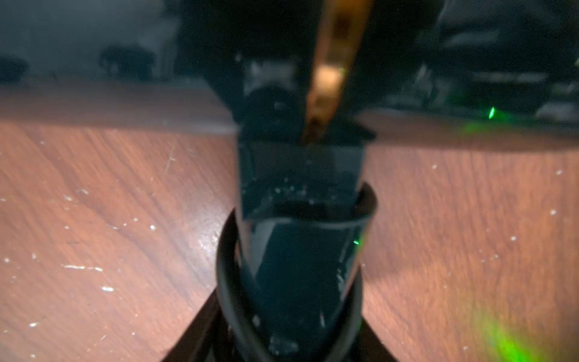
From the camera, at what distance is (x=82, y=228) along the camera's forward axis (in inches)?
3.57

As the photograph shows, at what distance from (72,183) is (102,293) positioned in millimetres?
56

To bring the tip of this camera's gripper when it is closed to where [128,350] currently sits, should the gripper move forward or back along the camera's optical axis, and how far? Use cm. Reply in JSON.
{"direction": "forward", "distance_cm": 2.1}

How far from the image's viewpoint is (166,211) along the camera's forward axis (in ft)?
0.29

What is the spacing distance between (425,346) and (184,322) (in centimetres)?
13.3

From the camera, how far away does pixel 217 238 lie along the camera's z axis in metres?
0.09

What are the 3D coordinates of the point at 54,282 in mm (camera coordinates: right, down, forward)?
(-112, 49, 101)

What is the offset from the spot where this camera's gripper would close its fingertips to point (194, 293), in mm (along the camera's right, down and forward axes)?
(-43, 4, 7)

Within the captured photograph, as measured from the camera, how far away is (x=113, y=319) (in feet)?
0.36

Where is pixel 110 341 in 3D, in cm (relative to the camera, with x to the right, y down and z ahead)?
(-9.5, 8.6, 11.4)

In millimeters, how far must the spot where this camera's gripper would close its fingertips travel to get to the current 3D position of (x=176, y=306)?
56

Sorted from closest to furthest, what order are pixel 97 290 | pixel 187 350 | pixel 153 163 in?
pixel 187 350 < pixel 153 163 < pixel 97 290

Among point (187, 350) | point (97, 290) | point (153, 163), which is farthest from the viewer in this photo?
point (97, 290)

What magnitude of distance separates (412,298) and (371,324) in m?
0.03

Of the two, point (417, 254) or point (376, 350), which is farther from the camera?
point (417, 254)

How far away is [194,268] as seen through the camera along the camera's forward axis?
0.318ft

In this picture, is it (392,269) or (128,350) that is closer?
(392,269)

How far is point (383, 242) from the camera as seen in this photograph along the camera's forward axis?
0.09 m

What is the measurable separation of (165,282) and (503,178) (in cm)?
15.6

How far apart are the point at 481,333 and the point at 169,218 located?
171 mm

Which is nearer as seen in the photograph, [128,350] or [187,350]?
[187,350]

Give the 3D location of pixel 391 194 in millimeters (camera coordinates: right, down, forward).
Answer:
(46, 6, 84)

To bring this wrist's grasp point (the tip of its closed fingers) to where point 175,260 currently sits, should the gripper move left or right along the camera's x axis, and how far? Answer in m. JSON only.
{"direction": "left", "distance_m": 0.049}

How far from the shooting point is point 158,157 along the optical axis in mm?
80

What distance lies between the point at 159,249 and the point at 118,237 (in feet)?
0.06

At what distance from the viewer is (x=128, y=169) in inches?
3.21

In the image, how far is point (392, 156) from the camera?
7.7 centimetres
